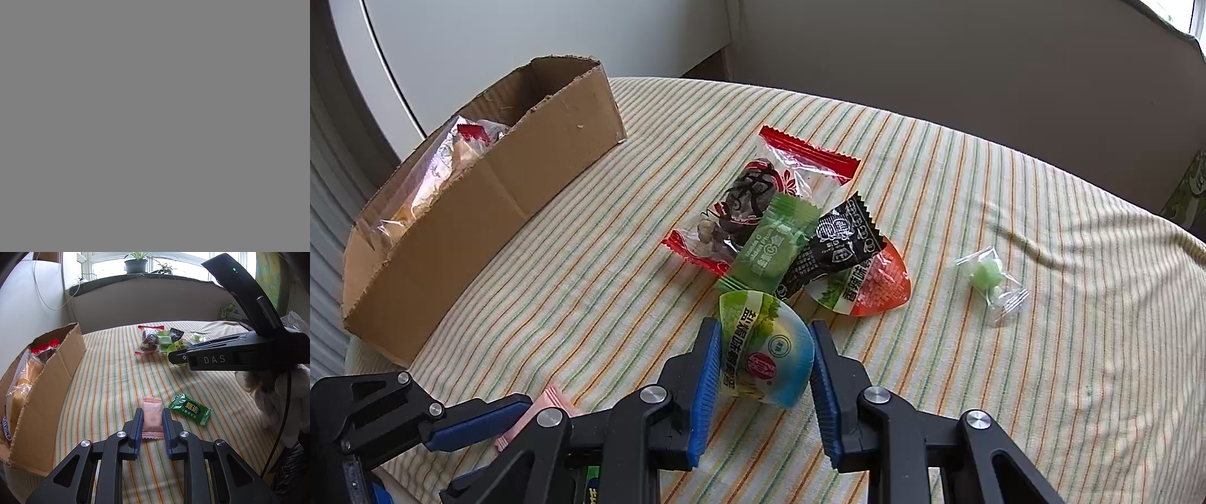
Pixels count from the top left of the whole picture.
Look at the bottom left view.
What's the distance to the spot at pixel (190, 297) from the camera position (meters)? I'd say 0.638 meters.
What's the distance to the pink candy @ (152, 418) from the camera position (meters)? I'd say 0.118 meters.
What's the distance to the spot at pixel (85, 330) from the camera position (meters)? I'd say 0.629 meters.
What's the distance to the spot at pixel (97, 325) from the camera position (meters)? I'd say 0.635 meters.
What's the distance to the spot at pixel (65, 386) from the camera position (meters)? I'd say 0.141 meters.
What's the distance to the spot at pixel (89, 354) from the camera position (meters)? I'd say 0.214 meters.
